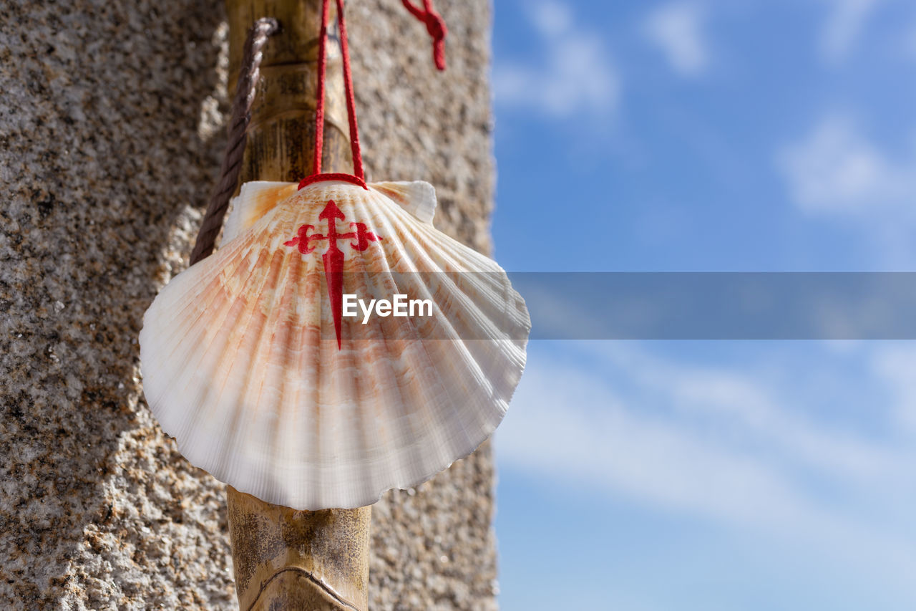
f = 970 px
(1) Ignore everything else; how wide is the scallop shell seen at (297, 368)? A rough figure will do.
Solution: 4 inches.
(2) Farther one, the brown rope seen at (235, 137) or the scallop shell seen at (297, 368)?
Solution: The brown rope.
